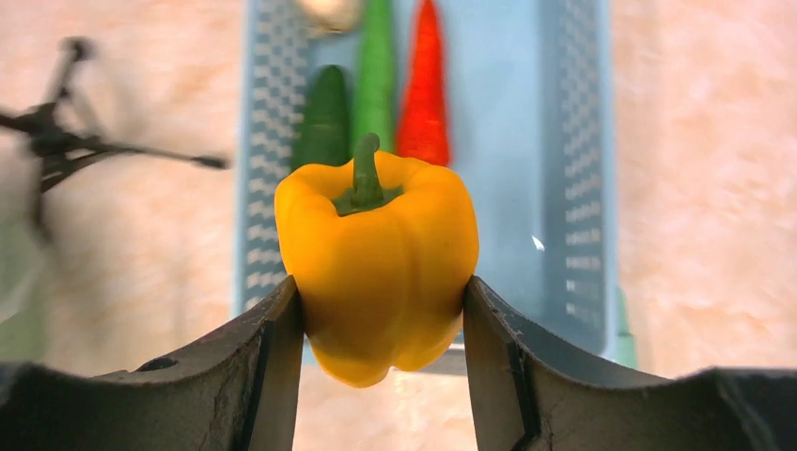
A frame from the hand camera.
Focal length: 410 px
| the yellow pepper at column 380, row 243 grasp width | 0.059 m |
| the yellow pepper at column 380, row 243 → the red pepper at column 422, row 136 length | 0.173 m |
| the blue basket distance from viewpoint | 0.298 m |
